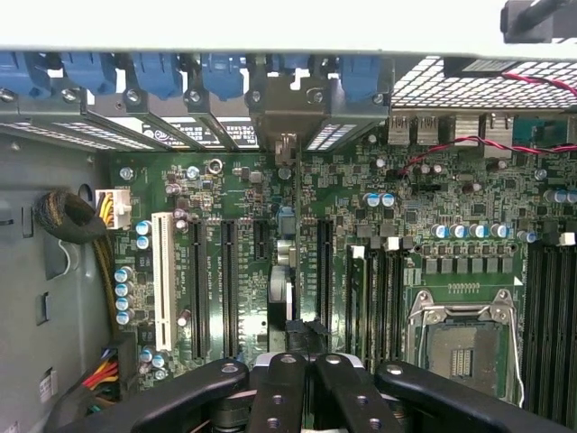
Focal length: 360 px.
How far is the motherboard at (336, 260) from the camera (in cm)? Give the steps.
Real size: about 27.6 cm
Edges: (115, 250), (530, 269)
Size in the image = sqrt((530 - 115)^2 + (269 - 250)^2) = 415 px
Distance from the camera = focal length * real size / size in the image = 360 * 27.6 / 415 = 23.9 cm
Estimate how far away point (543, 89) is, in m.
0.157
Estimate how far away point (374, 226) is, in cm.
23.2
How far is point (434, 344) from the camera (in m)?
0.239
